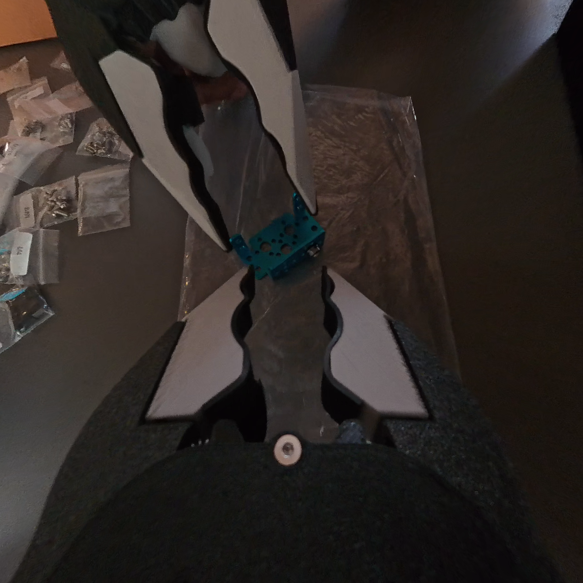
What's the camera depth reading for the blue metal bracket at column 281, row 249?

Somewhere near 6.5 inches.

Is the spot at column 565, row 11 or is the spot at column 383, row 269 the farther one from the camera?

Looks like the spot at column 565, row 11.

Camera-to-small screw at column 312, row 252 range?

Looks like 6.3 inches.

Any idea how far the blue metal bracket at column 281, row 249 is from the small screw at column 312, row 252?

They're about 0.8 inches apart.

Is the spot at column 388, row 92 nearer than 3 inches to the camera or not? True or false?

False

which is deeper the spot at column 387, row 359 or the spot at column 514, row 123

The spot at column 514, row 123 lies farther out.

